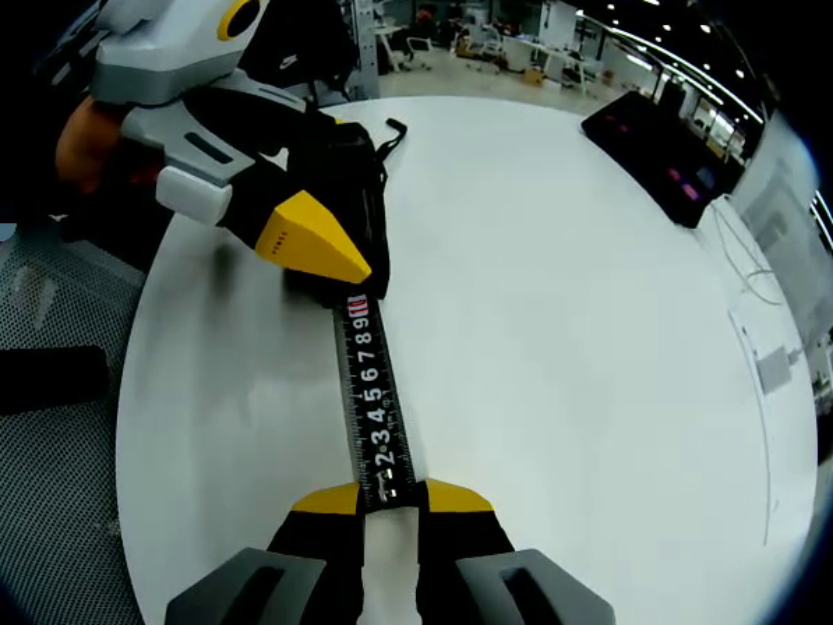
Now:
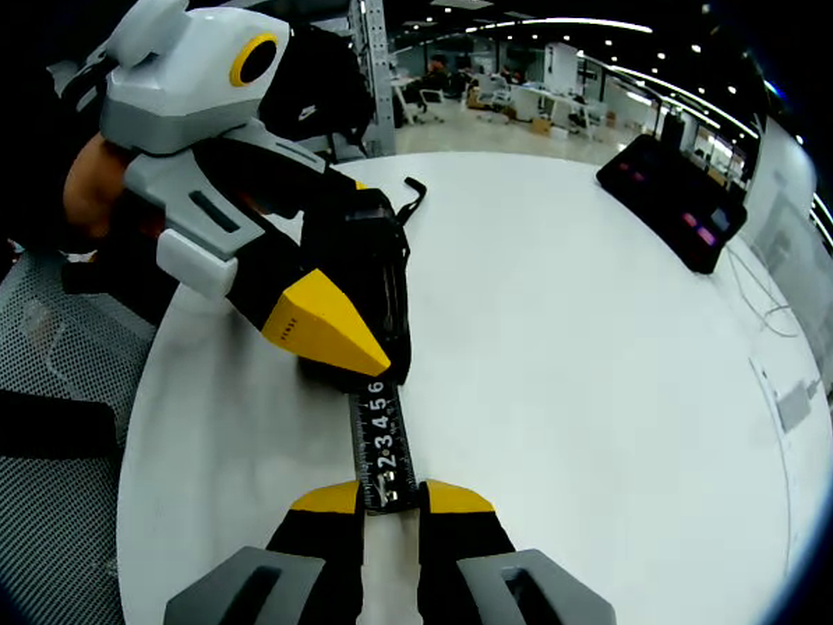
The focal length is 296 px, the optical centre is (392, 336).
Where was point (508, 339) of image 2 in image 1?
[485, 264]
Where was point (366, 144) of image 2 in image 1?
[349, 90]
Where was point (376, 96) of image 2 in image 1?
[359, 44]
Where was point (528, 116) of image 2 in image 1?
[519, 67]
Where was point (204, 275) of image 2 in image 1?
[201, 201]
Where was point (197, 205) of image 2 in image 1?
[192, 144]
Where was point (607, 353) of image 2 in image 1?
[583, 285]
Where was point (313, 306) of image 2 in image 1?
[301, 219]
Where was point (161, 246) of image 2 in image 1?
[160, 182]
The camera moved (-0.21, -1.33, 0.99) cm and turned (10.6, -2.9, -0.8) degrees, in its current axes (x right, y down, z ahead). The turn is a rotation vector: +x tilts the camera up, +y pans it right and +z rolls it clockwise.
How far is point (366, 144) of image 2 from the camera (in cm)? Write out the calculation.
Same point in image 1: (349, 90)
Lens distortion: too large to triangulate
Depth by eye: about 81.8 cm
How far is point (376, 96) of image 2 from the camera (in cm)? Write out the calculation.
Same point in image 1: (359, 44)
Lens distortion: too large to triangulate
Depth by eye: about 65.8 cm
